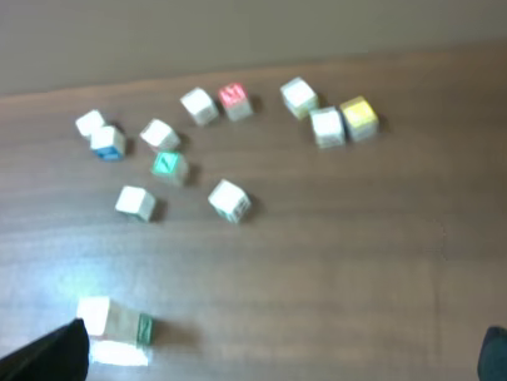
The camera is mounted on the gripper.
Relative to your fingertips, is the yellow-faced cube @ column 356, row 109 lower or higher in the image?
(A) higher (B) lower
A

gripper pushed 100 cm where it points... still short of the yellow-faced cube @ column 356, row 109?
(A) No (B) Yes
A

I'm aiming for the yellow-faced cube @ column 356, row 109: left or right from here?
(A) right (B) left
A

